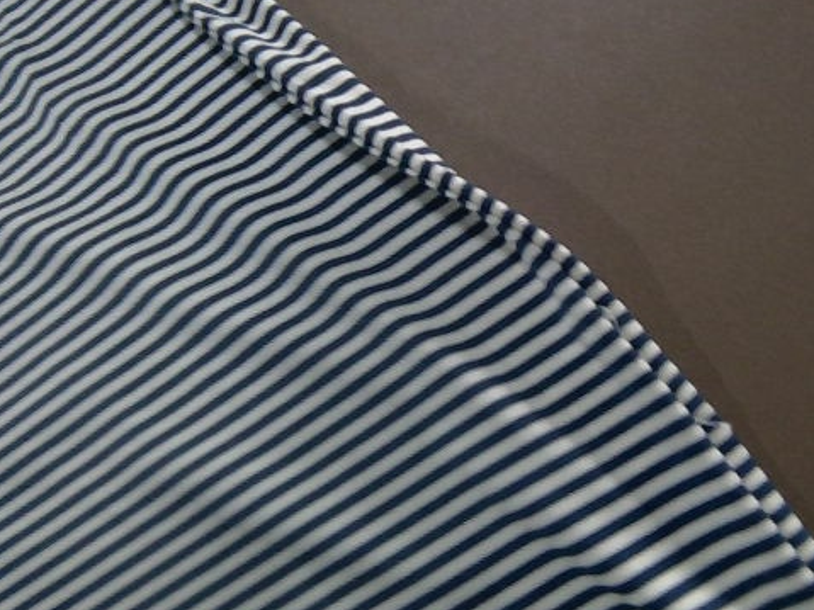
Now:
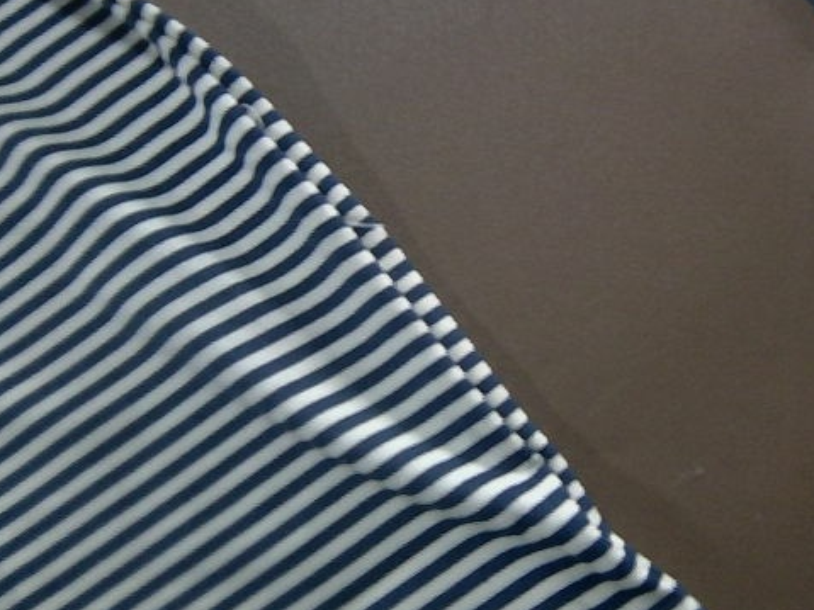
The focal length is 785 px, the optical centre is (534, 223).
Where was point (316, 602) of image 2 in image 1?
out of view
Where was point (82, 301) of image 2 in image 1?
[452, 474]
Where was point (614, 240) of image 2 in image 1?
out of view
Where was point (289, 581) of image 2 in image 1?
out of view
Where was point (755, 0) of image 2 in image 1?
out of view
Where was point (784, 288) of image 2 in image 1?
out of view
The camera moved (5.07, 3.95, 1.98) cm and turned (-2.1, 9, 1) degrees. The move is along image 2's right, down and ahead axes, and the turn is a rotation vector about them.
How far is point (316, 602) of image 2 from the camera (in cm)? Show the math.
Same point in image 1: out of view, so can't triangulate
Depth: about 16.1 cm
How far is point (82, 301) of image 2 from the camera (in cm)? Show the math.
Same point in image 1: (452, 474)
Lens distortion: small
With the camera's turn undone = (452, 474) rotated by (2.1, -9, -1) degrees = (330, 452)
Parallax in x = 330 - 82 = 248 px
Pixels from centre = 330 - 534 = -204 px
Depth = (focal length * move right - pixels from centre * move ahead) / parallax = (785 * 5.07 - (-204) * 1.98) / 248 = (3979.95 - (-403.92)) / 248 = 4383.87 / 248 = 17.7 cm
